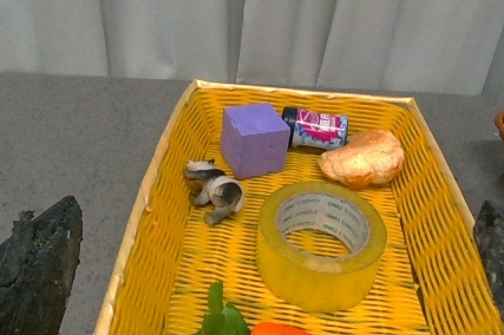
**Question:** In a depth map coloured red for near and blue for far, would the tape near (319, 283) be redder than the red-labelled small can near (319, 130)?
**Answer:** yes

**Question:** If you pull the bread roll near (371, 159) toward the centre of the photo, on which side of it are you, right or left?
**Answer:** left

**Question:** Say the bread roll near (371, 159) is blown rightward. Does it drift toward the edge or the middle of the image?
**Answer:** the edge

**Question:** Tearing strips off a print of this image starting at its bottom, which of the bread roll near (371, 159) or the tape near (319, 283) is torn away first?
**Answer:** the tape

